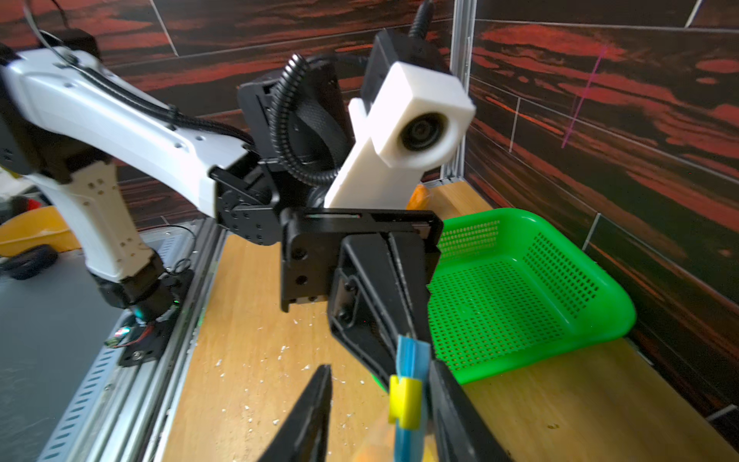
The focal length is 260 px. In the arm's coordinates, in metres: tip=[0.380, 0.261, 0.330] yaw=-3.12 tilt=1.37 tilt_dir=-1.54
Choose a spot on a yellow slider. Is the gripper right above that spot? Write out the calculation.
Yellow slider: at (406, 401)
Spot straight below the gripper: below the picture
Gap right in the picture ≈ 0.011 m
Gap up in the picture ≈ -0.005 m, ignoring height (the point only appears above the landing spot because of the viewpoint)
Picture right, in the arm's axes = (cos(yaw), sin(yaw)) = (cos(-3.12), sin(-3.12)) = (-1.000, -0.022)
Picture up, in the arm's axes = (-sin(yaw), cos(yaw)) = (0.022, -1.000)
Move = gap right * picture right + gap up * picture up = 0.011 * (-1.000, -0.022) + (-0.005) * (0.022, -1.000) = (-0.011, 0.005) m
New position = tip + move = (0.380, 0.261) + (-0.011, 0.005) = (0.369, 0.266) m
Length of the move = sqrt((-0.011)^2 + 0.005^2) = 0.012 m
Lined up (within 0.02 m)? 0.012 < 0.02, so yes
